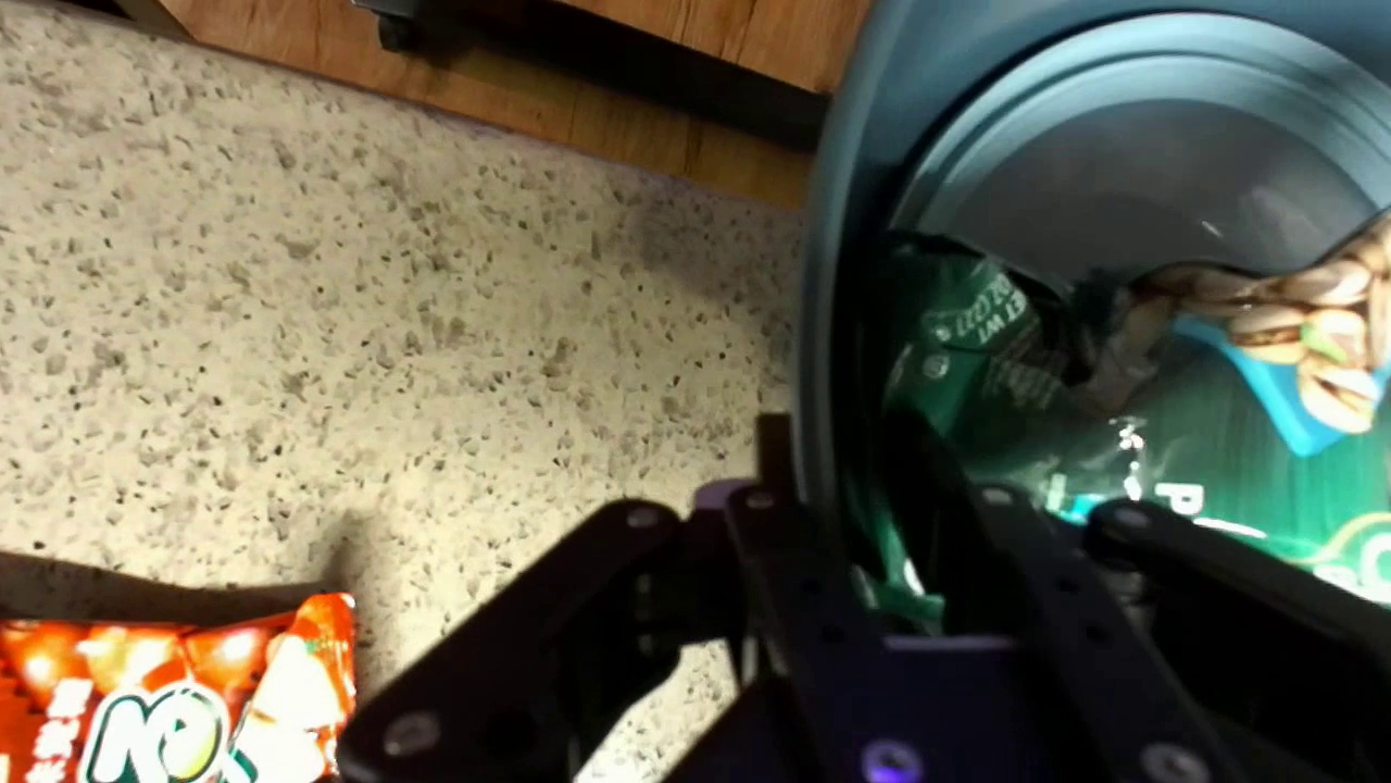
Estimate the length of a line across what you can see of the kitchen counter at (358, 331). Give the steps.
Real size: about 14.2 cm
Edges: (288, 581), (420, 110)
Size in pixels = sqrt((420 - 288)^2 + (581 - 110)^2) = 489 px
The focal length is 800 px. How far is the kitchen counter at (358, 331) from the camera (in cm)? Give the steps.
Distance from the camera = focal length * real size / size in pixels = 800 * 14.2 / 489 = 23.2 cm
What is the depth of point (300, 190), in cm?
23.1
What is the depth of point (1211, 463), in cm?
16.3
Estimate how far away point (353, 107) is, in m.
0.235
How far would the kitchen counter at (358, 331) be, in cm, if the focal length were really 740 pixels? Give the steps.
Distance from the camera = focal length * real size / size in pixels = 740 * 14.2 / 489 = 21.5 cm
